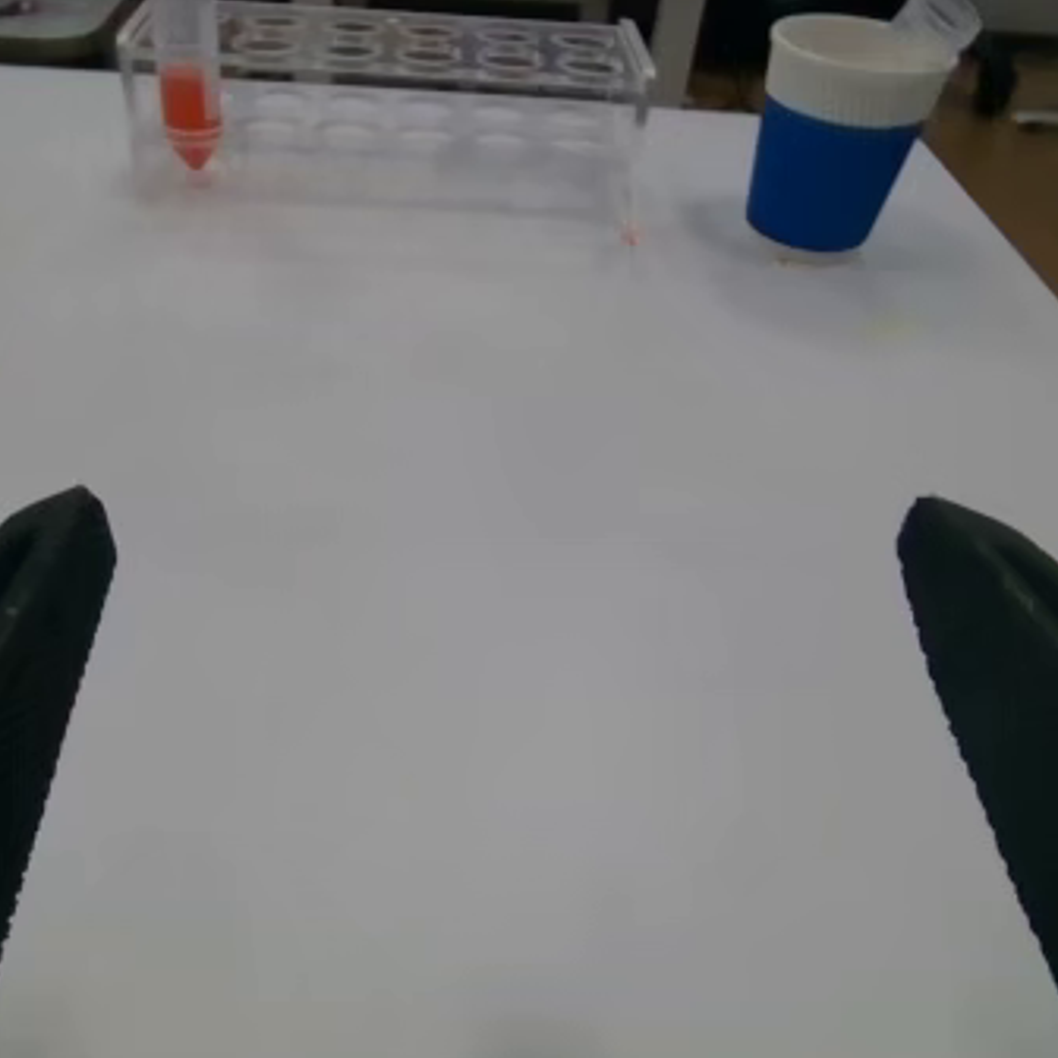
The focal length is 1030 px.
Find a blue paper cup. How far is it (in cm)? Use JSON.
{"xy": [854, 70], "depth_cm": 41.8}
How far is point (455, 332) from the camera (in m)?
0.429
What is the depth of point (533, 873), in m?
0.253
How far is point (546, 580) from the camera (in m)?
0.327
